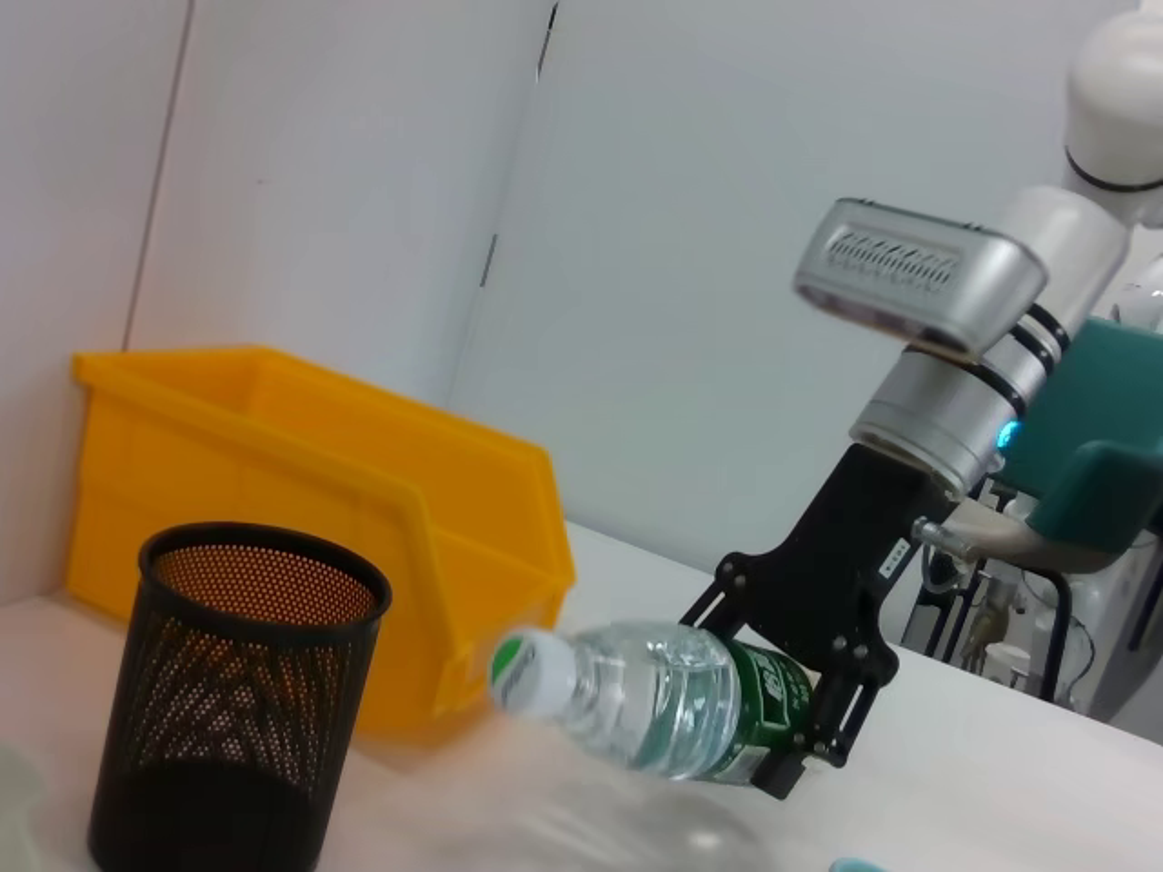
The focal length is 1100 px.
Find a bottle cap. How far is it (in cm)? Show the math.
Location: (535, 667)
Endpoints: (533, 629), (533, 716)
Size in the image = 716 - 629 = 87 px
True size: about 3.0 cm
Distance from the camera = focal length * true size / size in the image = 1100 * 3.0 / 87 = 37.9 cm
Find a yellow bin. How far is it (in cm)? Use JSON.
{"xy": [231, 435], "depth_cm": 47.5}
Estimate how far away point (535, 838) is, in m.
0.448
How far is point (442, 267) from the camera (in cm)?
83.2
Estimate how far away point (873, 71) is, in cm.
79.2
